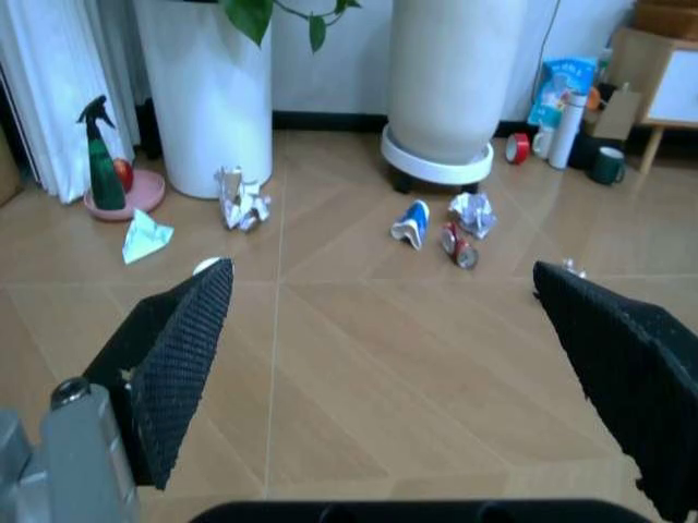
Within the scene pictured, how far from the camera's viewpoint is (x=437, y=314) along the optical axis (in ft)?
2.577

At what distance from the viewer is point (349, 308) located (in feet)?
2.561

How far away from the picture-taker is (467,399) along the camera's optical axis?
64.1cm

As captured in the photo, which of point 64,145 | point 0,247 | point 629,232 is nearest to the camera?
point 0,247

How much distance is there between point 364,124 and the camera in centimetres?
150.3

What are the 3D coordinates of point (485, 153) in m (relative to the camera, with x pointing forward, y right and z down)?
(1.151, 0.465, -0.267)

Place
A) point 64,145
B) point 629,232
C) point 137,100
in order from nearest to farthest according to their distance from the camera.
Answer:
point 64,145, point 629,232, point 137,100

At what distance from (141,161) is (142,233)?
17.08 inches

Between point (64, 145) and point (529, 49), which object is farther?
point (529, 49)

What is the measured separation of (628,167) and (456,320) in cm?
124.4

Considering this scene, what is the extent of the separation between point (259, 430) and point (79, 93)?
2.822ft

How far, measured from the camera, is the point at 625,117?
132.0 centimetres

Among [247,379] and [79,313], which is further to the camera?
[79,313]

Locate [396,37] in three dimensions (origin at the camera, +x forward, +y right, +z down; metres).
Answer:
(1.048, 0.154, -0.504)

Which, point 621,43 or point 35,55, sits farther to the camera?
point 621,43

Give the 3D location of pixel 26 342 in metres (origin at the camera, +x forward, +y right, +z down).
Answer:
(0.652, -0.605, 0.118)

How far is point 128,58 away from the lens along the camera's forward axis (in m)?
1.187

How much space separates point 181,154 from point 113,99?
0.803ft

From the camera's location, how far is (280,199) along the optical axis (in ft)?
3.547

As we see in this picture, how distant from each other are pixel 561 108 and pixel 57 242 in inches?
67.35

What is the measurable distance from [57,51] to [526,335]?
1.237 meters

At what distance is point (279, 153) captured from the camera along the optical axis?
131.3 cm

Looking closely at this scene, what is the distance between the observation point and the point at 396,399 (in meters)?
0.630
